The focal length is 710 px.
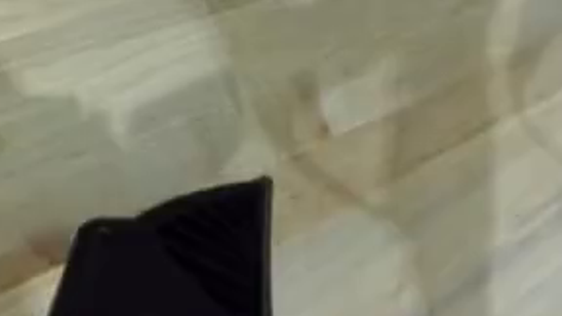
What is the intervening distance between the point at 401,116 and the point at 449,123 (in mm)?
51

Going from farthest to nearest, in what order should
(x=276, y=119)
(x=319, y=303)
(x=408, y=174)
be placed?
(x=408, y=174), (x=319, y=303), (x=276, y=119)

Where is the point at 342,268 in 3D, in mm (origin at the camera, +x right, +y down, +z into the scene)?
(39, 69, 449)

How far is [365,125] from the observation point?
0.447 m

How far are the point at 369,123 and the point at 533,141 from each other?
7.17 inches

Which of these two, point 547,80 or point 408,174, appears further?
point 547,80

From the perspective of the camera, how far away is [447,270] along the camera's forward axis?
1.687 ft

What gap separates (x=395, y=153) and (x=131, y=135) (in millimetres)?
189

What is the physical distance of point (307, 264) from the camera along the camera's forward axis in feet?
1.414

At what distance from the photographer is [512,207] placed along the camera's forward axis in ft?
1.820

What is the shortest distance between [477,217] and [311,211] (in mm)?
163

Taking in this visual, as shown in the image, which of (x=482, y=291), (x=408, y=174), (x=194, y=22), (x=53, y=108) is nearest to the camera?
(x=53, y=108)

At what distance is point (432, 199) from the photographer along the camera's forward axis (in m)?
0.494

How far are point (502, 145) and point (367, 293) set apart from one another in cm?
16.4

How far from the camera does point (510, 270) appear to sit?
563mm

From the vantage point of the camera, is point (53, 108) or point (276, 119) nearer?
point (53, 108)

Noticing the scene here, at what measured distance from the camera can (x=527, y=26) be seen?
54.0 centimetres

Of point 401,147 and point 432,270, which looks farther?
point 432,270

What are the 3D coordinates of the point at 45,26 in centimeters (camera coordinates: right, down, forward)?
(-10.5, -5.9, 31.6)

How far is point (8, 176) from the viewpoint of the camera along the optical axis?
31.5cm

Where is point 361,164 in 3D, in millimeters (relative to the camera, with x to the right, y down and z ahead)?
(51, 4, 448)

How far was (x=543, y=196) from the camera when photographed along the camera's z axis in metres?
0.580

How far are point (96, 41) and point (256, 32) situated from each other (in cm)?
9.3
